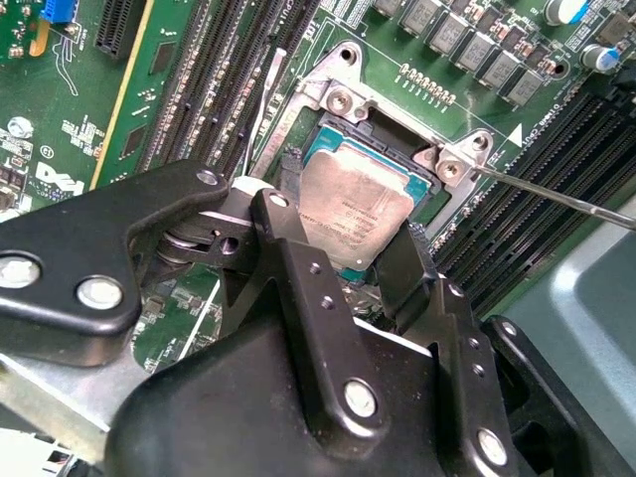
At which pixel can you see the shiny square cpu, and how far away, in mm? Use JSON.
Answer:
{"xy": [353, 199], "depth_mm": 140}

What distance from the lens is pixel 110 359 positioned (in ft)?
0.196

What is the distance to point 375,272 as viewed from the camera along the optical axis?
0.541ft

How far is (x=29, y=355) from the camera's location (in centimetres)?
5.5

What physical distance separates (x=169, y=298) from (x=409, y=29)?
15.0 centimetres

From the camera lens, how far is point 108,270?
63 mm

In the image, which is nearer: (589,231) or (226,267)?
(226,267)

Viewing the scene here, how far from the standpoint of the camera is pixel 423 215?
0.511 ft

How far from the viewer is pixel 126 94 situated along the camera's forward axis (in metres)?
0.108

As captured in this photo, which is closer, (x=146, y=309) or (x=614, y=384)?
(x=614, y=384)

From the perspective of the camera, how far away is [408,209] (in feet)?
0.471

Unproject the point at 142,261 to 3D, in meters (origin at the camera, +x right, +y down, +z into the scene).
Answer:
(-0.038, 0.006, 0.085)

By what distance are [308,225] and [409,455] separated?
0.306 ft

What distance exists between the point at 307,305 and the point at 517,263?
0.407ft

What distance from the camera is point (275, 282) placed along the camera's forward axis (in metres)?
0.086

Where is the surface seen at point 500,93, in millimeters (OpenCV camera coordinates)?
(60, -46, 128)

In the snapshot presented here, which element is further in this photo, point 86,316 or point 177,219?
point 177,219

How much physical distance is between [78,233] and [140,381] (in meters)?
0.027

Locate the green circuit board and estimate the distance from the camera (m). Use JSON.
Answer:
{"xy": [90, 130], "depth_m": 0.146}
